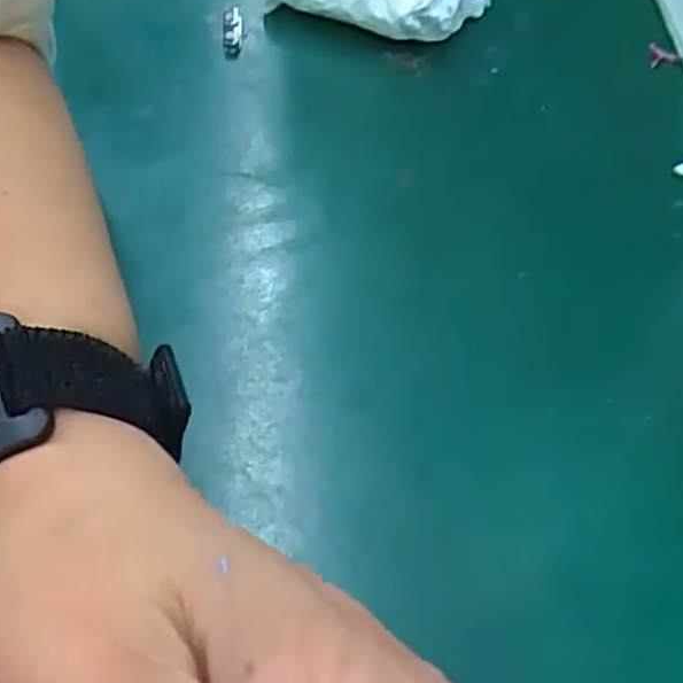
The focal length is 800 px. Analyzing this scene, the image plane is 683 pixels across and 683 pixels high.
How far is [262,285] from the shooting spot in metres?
0.27

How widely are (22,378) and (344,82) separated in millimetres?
225

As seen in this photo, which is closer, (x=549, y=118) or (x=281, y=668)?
(x=281, y=668)

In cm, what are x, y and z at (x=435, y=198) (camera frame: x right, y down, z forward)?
(3.4, -5.4, 31.7)

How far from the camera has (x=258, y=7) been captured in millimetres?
352

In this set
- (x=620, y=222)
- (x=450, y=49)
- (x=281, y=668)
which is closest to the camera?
(x=281, y=668)

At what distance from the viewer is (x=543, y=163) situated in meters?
0.32

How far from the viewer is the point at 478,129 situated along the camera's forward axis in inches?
12.99

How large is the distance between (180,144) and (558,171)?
0.472 feet

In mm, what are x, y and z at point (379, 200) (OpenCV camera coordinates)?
(13, -53, 309)

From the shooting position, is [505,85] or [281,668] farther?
[505,85]

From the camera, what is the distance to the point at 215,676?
0.11m

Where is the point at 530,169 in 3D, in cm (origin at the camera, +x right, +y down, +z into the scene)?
(7.0, -6.5, 32.2)

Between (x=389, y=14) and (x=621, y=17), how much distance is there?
0.10 metres

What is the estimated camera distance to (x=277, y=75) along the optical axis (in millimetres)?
337

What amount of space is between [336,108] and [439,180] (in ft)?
0.16

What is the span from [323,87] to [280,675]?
27.2 centimetres

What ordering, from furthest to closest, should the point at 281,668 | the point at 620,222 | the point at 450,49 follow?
the point at 450,49, the point at 620,222, the point at 281,668

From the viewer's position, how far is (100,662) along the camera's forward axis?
4.08 inches

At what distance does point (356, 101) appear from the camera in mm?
331

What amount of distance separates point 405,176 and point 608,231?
0.08m

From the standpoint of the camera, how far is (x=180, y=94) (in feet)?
1.05
